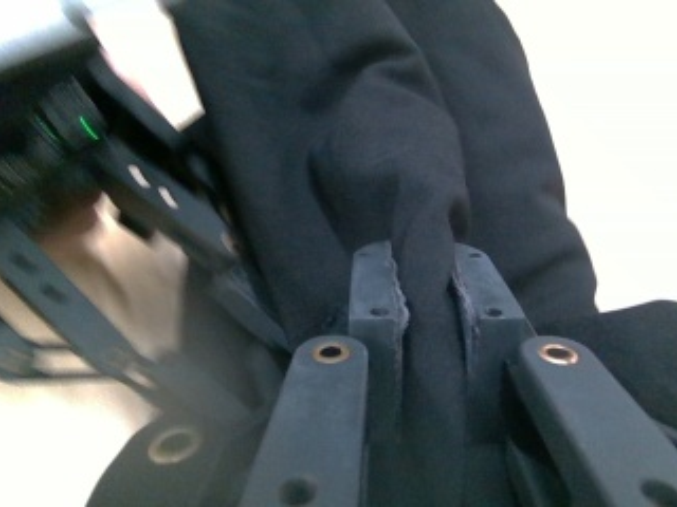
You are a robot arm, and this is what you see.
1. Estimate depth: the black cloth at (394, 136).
~0.14 metres
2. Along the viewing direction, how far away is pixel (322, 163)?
~0.15 metres
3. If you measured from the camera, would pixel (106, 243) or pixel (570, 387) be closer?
pixel (570, 387)
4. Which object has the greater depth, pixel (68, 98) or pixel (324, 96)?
pixel (324, 96)
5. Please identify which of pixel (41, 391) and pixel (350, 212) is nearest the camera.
pixel (350, 212)
